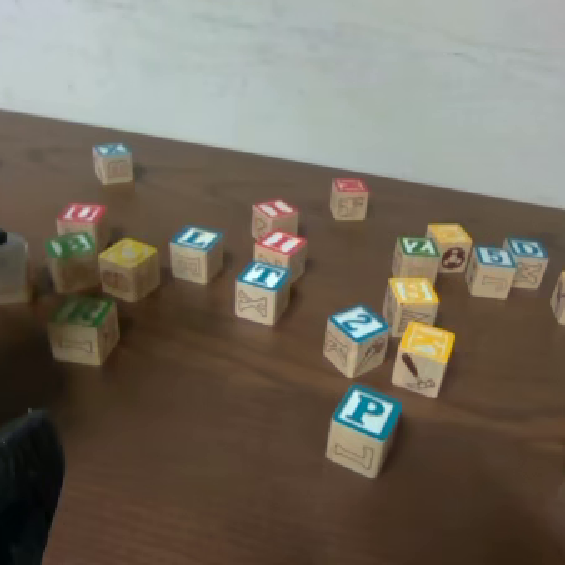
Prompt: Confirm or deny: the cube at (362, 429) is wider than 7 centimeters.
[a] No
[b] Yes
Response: [a]

